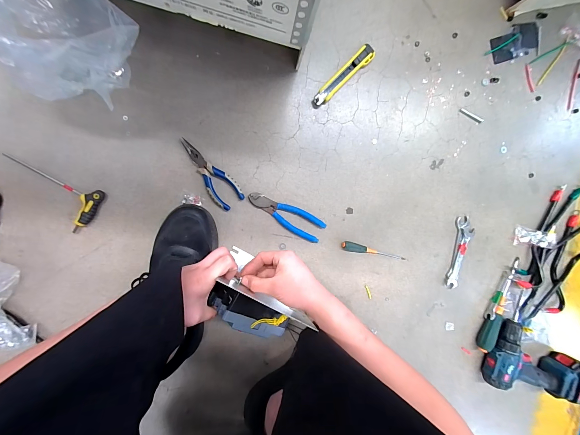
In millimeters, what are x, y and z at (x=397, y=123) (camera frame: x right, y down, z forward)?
(229, -198, 537)

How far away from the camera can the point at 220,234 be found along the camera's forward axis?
0.512 metres

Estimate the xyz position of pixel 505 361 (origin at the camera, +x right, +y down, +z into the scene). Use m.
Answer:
(0.478, 0.319, 0.561)

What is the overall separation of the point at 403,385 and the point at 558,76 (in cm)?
74.7

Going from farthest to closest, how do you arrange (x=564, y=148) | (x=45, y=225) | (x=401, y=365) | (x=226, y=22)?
(x=564, y=148), (x=45, y=225), (x=226, y=22), (x=401, y=365)

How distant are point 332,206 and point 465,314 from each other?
0.406 meters

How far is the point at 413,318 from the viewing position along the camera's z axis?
579 mm

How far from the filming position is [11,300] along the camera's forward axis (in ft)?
1.538

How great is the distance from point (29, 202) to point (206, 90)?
1.256 ft

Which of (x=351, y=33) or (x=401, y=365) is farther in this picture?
(x=351, y=33)

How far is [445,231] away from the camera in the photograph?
57.1 centimetres

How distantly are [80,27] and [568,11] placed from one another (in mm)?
969

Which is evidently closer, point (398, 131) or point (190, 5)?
point (190, 5)

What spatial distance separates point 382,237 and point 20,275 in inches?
27.82

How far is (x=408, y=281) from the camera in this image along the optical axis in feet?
1.863

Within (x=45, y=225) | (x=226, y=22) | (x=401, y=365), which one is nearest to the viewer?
(x=401, y=365)

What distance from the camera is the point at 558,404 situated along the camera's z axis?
0.639 m

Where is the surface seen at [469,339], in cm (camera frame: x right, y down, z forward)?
(42.0, 28.4, 59.2)

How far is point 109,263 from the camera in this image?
0.492 m

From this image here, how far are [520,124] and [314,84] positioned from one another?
476 mm

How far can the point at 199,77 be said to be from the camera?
0.480 metres

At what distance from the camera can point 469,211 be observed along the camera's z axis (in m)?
0.570

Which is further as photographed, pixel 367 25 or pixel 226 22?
pixel 367 25
